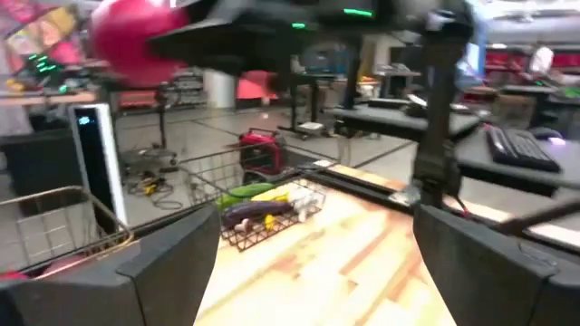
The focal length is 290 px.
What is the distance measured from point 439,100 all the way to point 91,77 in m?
3.048

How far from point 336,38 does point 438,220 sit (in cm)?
22.9

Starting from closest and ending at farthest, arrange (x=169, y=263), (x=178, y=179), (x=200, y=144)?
(x=169, y=263) < (x=178, y=179) < (x=200, y=144)

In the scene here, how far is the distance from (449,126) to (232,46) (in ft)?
1.628

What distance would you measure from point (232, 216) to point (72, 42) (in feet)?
12.134

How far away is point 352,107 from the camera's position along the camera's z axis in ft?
3.906

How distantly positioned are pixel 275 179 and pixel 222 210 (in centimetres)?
23.1

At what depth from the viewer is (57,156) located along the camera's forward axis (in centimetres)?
210.1

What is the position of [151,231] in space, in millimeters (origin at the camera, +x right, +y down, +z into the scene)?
(-270, 126, 561)

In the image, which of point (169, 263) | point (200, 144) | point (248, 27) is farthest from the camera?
point (200, 144)

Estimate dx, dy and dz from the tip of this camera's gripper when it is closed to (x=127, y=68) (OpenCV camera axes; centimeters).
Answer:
(-13.1, -9.1, 10.4)

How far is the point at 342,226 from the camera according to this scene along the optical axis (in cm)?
62.1

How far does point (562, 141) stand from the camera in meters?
1.111

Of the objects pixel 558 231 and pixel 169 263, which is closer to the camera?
pixel 169 263

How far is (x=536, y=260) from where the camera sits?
0.212ft

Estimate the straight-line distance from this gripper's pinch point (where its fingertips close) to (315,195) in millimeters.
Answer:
630

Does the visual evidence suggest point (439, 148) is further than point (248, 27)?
Yes

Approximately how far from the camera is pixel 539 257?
0.216 ft

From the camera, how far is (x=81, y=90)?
7.913ft

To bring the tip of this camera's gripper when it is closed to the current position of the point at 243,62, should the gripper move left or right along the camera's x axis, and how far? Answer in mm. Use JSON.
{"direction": "left", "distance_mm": 48}

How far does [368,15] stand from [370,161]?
11.228 feet

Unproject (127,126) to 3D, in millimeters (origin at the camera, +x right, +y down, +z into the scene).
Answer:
(-2250, -537, 3975)

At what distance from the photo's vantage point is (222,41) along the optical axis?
21.5cm

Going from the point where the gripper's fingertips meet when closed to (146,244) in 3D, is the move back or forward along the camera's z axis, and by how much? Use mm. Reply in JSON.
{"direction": "back", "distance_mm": 37}

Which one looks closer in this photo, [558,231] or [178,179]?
[558,231]

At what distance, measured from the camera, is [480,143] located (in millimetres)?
1044

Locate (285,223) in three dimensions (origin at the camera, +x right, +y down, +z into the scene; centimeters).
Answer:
(-1.6, 12.1, 62.2)
